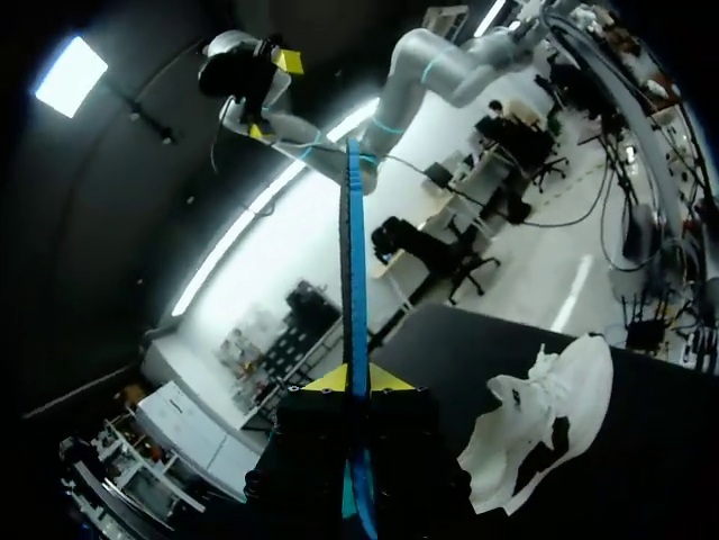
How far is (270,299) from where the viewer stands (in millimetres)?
3146

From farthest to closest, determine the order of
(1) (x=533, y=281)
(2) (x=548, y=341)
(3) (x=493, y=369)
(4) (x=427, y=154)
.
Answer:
(4) (x=427, y=154)
(1) (x=533, y=281)
(3) (x=493, y=369)
(2) (x=548, y=341)

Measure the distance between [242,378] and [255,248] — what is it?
77.05 inches

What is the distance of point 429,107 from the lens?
3.317m

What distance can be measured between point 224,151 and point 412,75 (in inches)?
122.44

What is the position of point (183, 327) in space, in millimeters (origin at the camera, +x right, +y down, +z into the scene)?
(-2949, 862, 3090)

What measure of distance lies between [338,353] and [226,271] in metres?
2.044

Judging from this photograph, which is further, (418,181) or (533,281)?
(418,181)

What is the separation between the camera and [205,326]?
10.197ft

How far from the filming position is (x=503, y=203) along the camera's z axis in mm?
3127

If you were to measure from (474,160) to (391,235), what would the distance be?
2416mm

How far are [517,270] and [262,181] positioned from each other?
10.263 ft

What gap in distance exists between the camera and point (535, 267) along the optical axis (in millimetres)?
1549

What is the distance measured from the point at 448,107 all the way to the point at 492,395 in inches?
184.06

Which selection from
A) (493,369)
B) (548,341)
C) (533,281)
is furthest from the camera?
(533,281)

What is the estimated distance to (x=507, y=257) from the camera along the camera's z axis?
6.709 feet

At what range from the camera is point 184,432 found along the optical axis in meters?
1.810

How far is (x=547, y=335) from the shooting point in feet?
0.997

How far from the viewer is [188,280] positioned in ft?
8.389

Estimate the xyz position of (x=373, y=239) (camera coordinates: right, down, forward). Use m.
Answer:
(0.176, -0.502, 3.195)

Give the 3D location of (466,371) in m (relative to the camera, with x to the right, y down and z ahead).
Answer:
(0.219, 0.197, 0.427)

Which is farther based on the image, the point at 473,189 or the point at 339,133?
the point at 473,189
